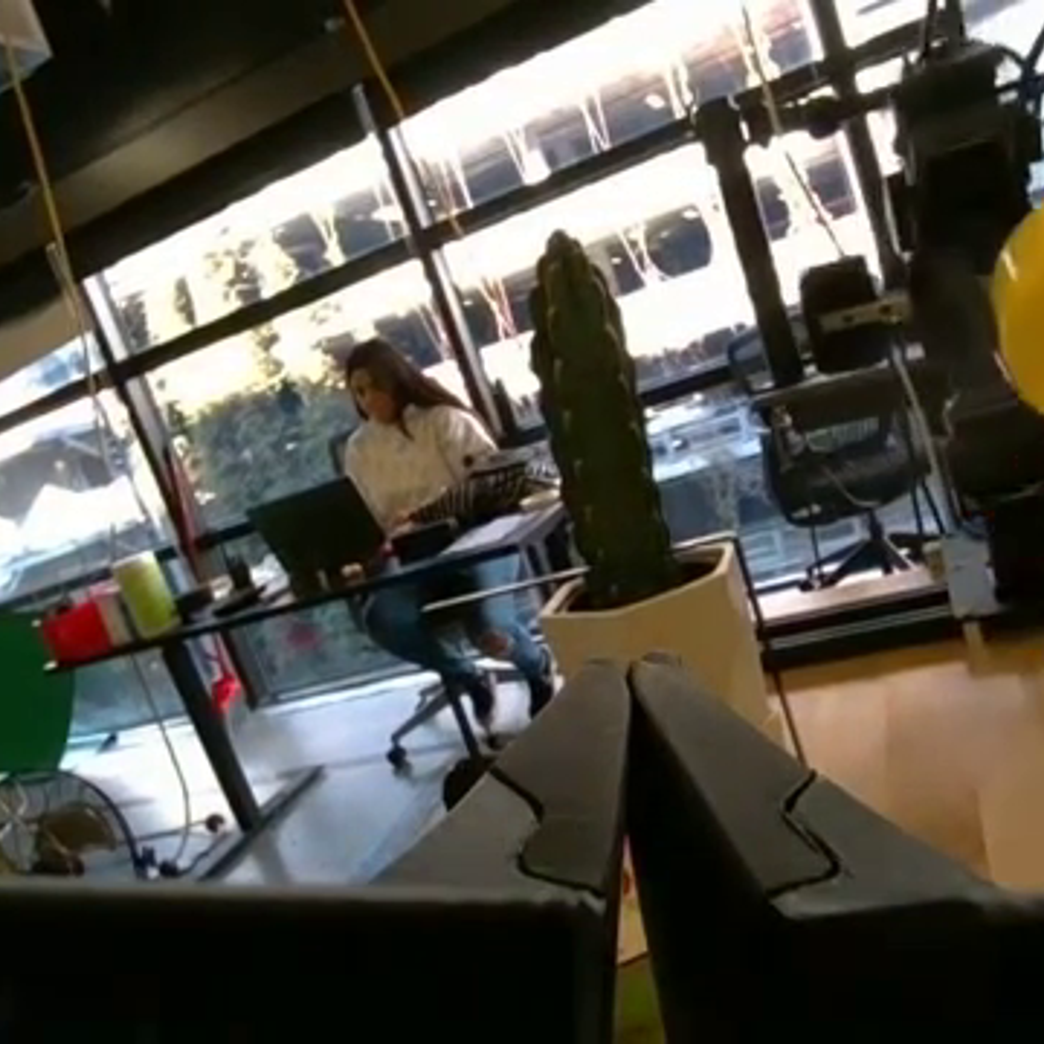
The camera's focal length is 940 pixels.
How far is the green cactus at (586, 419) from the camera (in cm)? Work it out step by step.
Physical size: about 6.0 cm
Edge pixels: (549, 428), (640, 408)
Size in pixels = sqrt((640 - 549)^2 + (428 - 408)^2) = 93 px
Distance = focal length * physical size / size in pixels = 940 * 6.0 / 93 = 60.6 cm
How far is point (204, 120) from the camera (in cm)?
328.1
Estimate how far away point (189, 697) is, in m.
2.752
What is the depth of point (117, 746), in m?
3.590
